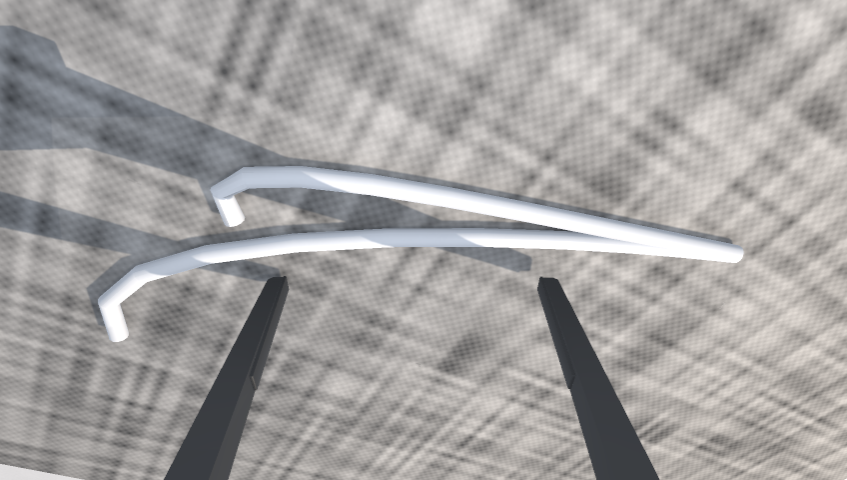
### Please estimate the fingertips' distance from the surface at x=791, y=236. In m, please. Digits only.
0.103

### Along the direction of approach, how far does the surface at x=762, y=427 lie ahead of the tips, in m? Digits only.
0.008

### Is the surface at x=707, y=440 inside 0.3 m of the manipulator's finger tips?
Yes.

